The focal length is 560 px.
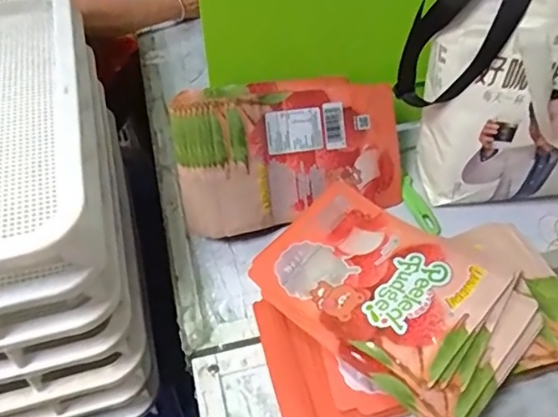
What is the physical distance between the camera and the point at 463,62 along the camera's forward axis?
59.5cm

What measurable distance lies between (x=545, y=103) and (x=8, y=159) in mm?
557

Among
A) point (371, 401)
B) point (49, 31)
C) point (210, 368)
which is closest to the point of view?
point (371, 401)

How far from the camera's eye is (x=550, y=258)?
0.658 meters

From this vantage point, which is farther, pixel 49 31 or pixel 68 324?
pixel 49 31

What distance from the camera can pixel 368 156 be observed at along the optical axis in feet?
2.284

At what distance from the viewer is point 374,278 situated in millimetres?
583

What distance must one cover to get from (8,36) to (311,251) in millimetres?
472

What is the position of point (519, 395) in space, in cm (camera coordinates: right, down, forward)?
(23.9, 18.6, 55.3)

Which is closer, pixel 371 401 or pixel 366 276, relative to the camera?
pixel 371 401

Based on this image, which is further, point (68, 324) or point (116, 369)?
point (116, 369)

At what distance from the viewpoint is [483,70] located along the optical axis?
583mm

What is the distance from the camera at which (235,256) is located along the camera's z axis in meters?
0.671

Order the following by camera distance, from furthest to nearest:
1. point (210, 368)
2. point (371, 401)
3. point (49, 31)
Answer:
point (49, 31), point (210, 368), point (371, 401)

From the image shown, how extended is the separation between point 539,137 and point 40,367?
0.585 metres

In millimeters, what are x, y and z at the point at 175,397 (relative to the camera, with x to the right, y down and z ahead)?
(-170, 310, 915)

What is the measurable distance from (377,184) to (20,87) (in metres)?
0.435

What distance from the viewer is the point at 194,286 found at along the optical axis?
64.4cm

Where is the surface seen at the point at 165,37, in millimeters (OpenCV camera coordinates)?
(-198, -300, 978)

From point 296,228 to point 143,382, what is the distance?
271 millimetres

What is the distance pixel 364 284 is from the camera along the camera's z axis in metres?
0.580

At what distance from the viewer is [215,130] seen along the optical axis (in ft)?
2.056

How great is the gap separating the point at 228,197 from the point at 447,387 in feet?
0.988
